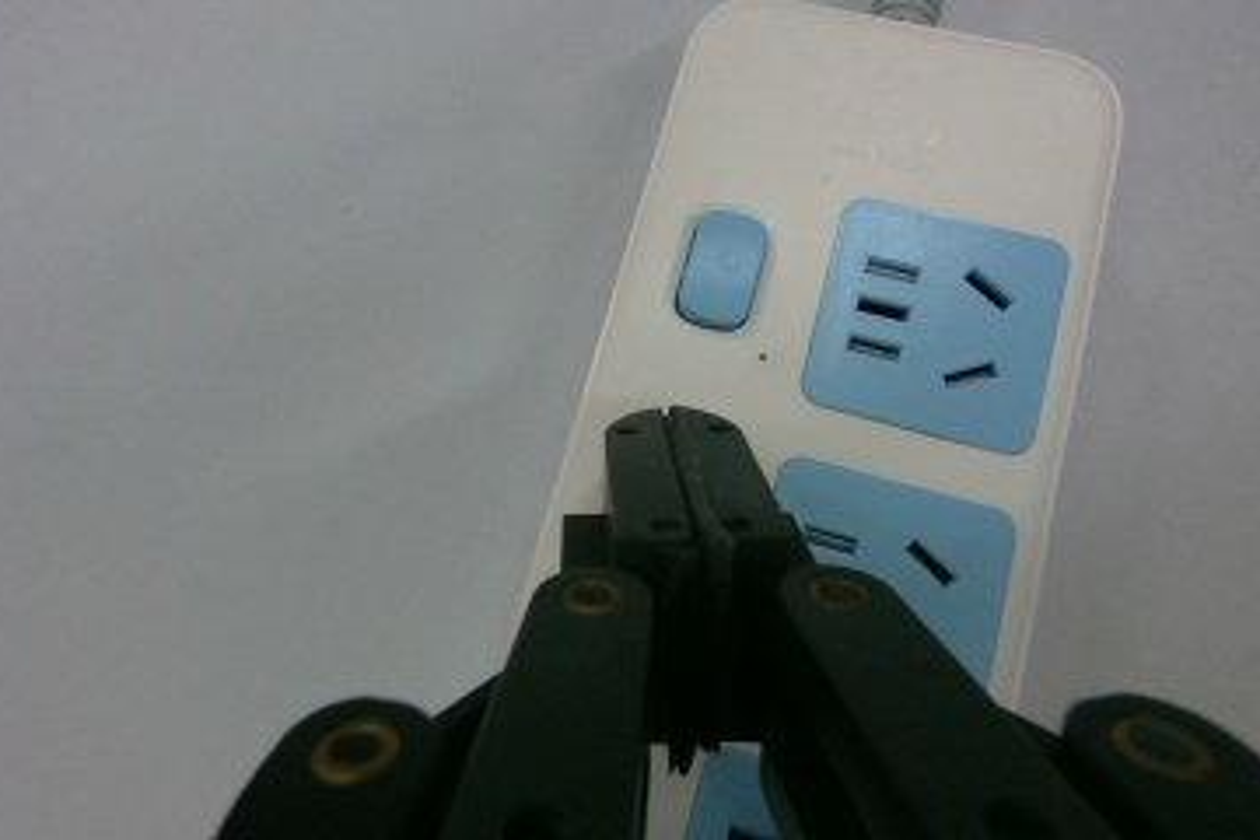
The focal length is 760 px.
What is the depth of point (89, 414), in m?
0.155
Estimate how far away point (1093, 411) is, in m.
0.139
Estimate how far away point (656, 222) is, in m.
0.121
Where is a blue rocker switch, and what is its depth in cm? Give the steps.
Pixel: (722, 267)
Endpoints: (706, 327), (736, 216)
Size in the image = √((736 − 706)² + (327 − 216)²) = 115 px
Physical size ≈ 1.8 cm
Distance = focal length × physical size ÷ size in the image = 760 × 1.8 ÷ 115 = 11.9 cm
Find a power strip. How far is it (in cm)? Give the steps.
Pixel: (897, 330)
Endpoints: (618, 279), (1071, 388)
Size in the image = √((1071 − 618)² + (388 − 279)²) = 466 px
Physical size ≈ 6.9 cm
Distance = focal length × physical size ÷ size in the image = 760 × 6.9 ÷ 466 = 11.3 cm
